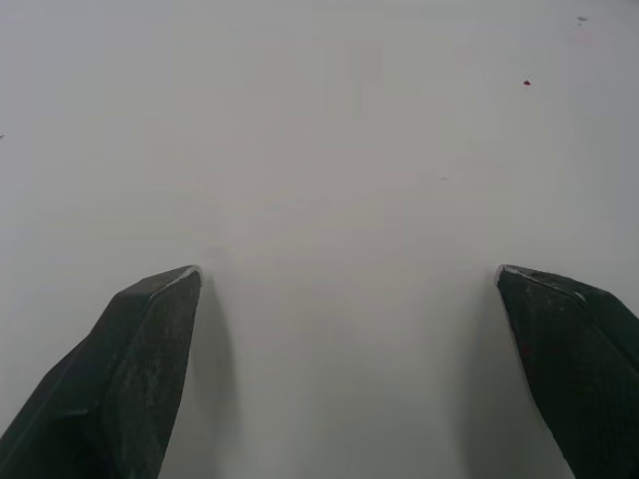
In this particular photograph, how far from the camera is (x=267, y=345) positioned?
0.098m

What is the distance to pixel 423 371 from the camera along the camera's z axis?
9.4 centimetres

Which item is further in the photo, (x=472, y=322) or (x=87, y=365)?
(x=472, y=322)

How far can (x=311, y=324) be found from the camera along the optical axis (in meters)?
0.099

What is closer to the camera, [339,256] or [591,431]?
[591,431]

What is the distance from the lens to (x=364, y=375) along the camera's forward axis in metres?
0.095

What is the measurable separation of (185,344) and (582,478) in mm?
74

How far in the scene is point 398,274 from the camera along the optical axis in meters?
0.103

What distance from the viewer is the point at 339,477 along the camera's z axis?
3.42 inches

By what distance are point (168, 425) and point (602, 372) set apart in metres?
0.071

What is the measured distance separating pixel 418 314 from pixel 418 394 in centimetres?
1.8

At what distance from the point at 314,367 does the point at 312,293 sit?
0.017 meters

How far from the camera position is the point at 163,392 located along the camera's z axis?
0.074 metres

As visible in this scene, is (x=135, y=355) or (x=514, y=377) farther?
(x=514, y=377)

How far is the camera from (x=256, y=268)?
10.5 centimetres

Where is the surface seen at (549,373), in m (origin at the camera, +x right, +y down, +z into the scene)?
(0.042, 0.025, 0.079)

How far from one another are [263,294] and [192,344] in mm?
20

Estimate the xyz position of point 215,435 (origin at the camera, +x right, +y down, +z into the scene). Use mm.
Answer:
(-22, 42, 91)

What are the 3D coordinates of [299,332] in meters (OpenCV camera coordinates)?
(-0.004, 0.021, 0.099)

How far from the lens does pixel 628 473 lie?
0.061 m

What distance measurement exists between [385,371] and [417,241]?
0.032 m
